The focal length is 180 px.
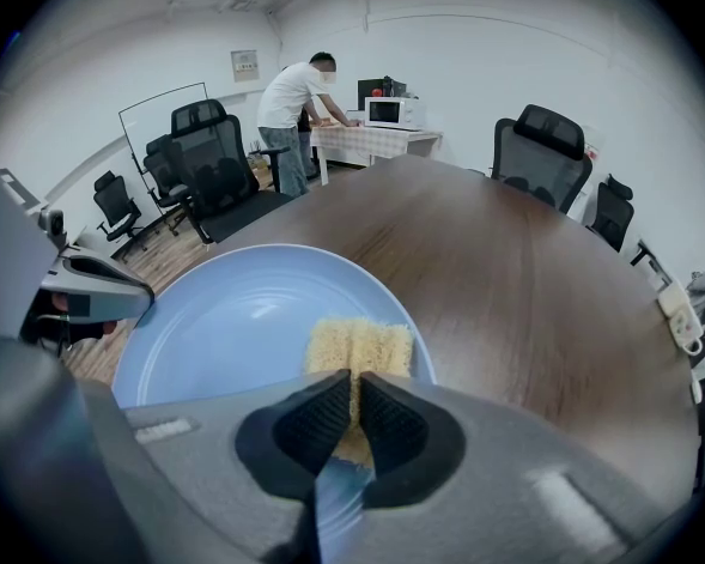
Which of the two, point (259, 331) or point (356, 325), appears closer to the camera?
point (356, 325)

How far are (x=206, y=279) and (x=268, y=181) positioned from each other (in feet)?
10.195

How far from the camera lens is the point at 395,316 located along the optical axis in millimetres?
121

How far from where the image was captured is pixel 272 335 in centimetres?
14.6

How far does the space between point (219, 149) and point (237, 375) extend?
138.2 cm

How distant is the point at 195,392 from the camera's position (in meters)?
0.108

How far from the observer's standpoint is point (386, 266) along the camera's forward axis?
194 millimetres

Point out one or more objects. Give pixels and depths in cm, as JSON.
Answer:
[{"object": "yellow sponge", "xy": [358, 344], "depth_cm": 11.9}]

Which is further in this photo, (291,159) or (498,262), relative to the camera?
(291,159)

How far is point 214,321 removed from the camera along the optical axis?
148 millimetres

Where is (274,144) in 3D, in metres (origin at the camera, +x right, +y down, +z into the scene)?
(-0.595, -1.053, 1.132)

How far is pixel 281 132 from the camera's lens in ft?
3.482

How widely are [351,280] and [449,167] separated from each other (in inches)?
21.04

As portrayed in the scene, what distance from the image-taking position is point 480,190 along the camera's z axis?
341mm

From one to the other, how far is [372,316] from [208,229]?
115.2cm

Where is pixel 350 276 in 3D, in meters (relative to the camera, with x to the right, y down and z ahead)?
(-0.002, -0.005, 0.150)

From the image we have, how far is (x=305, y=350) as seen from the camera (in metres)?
0.138

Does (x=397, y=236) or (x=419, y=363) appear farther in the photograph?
(x=397, y=236)
